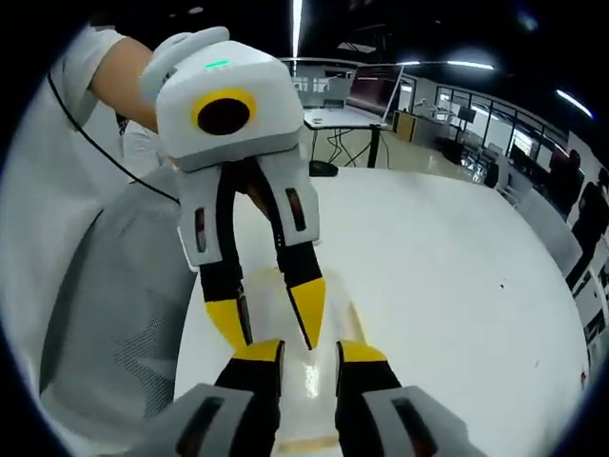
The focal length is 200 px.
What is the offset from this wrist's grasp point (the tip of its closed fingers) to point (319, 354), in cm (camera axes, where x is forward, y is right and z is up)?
(8.7, 0.5, -7.8)

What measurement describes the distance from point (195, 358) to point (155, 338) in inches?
2.85

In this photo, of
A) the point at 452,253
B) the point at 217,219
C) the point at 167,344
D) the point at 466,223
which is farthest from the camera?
the point at 466,223

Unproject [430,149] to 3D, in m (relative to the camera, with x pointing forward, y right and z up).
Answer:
(3.547, 2.835, 2.143)

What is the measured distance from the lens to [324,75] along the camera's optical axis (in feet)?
12.50

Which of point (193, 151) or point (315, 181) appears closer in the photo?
point (193, 151)

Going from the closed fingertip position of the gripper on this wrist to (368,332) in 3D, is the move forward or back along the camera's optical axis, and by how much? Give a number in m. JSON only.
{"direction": "forward", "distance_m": 0.105}

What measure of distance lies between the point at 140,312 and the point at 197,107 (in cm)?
27.5

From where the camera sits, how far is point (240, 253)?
334mm

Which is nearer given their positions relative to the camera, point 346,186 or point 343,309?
point 343,309

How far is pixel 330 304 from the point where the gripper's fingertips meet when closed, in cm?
14.3

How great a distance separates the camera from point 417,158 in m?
2.86

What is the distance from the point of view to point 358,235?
0.37 m

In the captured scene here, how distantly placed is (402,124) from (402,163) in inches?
73.50

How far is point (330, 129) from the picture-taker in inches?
21.10

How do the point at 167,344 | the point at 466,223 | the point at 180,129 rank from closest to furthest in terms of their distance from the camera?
1. the point at 180,129
2. the point at 167,344
3. the point at 466,223

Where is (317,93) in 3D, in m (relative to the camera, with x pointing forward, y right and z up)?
(4.150, 0.299, 3.884)

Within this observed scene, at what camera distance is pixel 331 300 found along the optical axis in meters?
0.27

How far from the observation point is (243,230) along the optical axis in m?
0.38

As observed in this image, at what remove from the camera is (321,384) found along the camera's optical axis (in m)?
0.19

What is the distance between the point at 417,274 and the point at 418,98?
17.942 ft

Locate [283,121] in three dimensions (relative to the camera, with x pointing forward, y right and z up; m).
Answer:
(0.083, -0.011, 0.058)

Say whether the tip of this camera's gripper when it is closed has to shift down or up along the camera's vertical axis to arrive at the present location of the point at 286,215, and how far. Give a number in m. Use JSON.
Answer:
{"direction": "up", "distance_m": 0.071}

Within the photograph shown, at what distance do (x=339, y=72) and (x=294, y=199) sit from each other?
5691 millimetres

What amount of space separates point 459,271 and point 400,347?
20.7 centimetres

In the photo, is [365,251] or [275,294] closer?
[275,294]

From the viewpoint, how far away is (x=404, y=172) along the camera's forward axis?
615 millimetres
